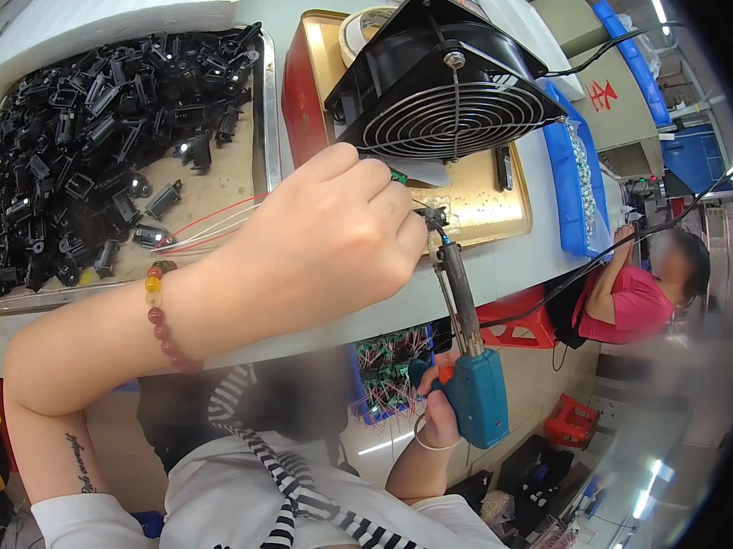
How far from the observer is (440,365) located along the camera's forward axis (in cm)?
23.1

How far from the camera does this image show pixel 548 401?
2023 millimetres

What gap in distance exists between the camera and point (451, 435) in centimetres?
21.0

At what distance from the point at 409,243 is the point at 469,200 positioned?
145 mm

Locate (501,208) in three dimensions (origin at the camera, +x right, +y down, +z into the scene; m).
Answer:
(0.139, -0.066, 0.260)

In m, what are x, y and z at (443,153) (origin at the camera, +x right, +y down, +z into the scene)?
(0.060, -0.090, 0.193)

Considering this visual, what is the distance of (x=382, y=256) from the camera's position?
0.109m

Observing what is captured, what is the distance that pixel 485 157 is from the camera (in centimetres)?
25.5

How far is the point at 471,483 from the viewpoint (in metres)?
1.529

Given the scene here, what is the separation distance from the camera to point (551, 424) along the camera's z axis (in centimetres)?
201.8

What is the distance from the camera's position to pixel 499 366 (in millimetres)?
178

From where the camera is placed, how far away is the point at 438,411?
0.706 feet

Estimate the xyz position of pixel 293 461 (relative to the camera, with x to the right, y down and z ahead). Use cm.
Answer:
(-7.6, 21.5, 26.4)

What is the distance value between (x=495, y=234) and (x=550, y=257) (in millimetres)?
263

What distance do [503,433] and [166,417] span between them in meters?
0.421
